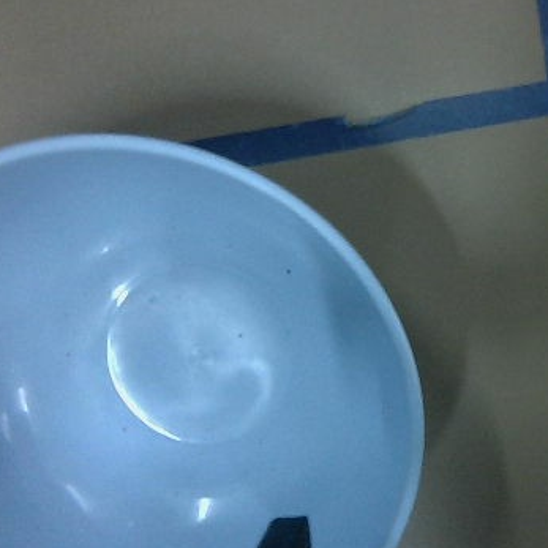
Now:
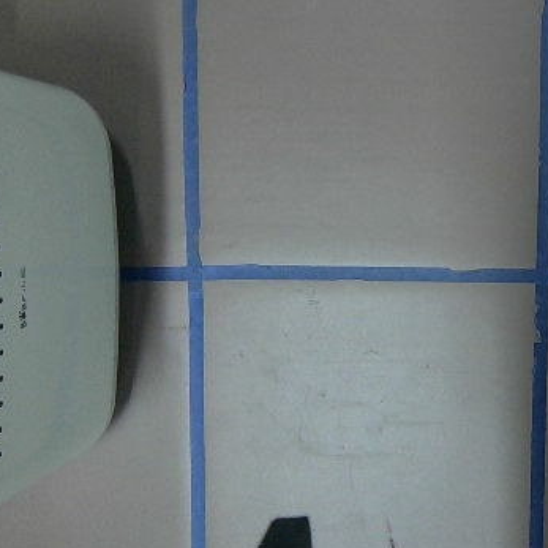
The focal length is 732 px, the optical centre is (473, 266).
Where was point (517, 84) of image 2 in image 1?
out of view
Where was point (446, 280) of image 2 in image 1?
[339, 147]
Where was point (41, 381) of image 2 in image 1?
out of view
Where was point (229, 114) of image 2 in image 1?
out of view
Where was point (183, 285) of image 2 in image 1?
out of view
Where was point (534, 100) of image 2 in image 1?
out of view
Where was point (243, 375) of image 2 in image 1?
out of view
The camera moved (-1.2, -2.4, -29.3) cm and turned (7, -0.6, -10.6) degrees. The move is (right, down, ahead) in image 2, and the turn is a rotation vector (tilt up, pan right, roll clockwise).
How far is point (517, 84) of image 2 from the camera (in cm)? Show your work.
Match in image 1: out of view, so can't triangulate
Depth ≈ 49.5 cm
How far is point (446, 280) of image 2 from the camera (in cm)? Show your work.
Match in image 1: (339, 147)
Lens distortion: small
With the camera's turn undone = (339, 147) rotated by (-7, 0.6, 10.6) degrees = (364, 216)
Shift in x = 364 - 446 = -82 px
Pixels from centre = 364 - 473 = -109 px
Depth = (focal length × move right - pixels from centre × move ahead) / shift = (732 × (-1.2) - (-109) × (-29.3)) / (-82) = (-878.4 - 3193.7) / (-82) = -4072.1 / (-82) = 49.7 cm
